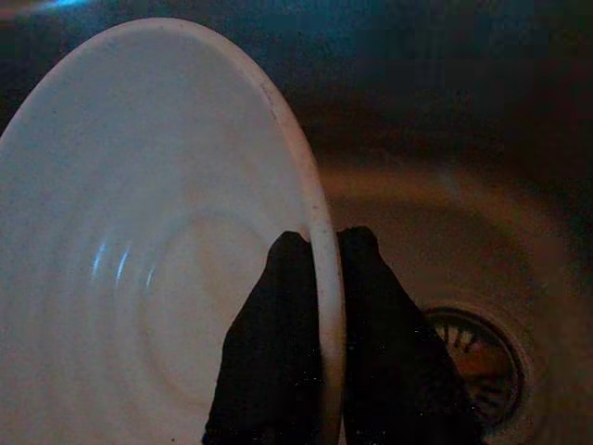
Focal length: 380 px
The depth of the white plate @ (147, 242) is 0.151 metres.
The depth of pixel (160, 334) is 0.144 metres.
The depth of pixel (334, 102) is 0.302 metres.
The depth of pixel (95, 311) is 0.154 metres.
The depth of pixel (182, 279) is 0.142 metres.
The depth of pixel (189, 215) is 0.142 metres.
